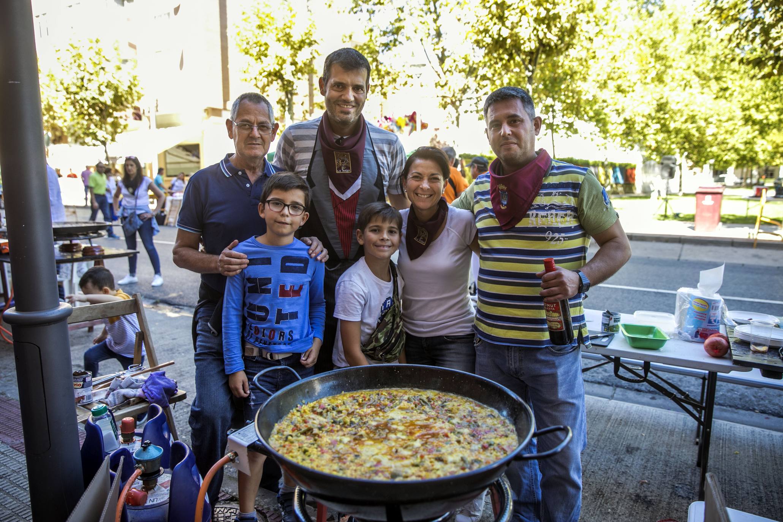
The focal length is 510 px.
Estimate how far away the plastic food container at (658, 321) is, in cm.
384.8
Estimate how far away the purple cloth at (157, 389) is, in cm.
303.7
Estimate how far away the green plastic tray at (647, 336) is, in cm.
332.6
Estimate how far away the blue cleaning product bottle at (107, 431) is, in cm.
264.6
